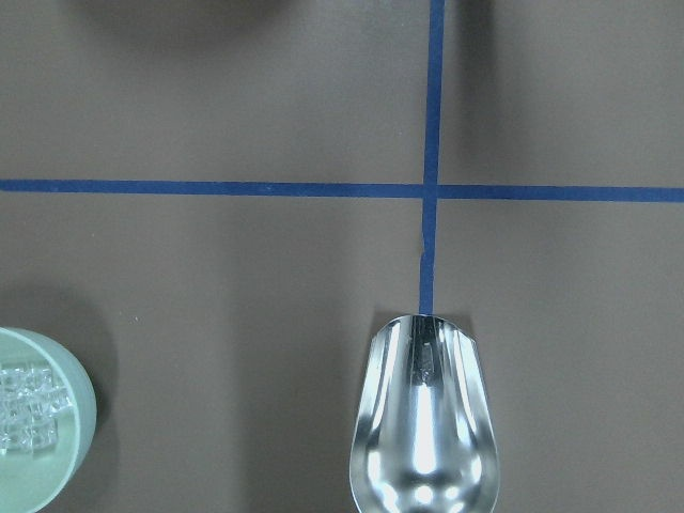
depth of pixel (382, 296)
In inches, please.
14.3
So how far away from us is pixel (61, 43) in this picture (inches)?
15.1
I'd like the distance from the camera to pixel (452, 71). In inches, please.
13.9
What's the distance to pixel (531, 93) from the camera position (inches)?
13.6
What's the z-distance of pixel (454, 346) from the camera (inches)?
13.5
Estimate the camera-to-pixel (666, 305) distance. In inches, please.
13.4
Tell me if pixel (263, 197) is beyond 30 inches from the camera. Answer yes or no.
No.
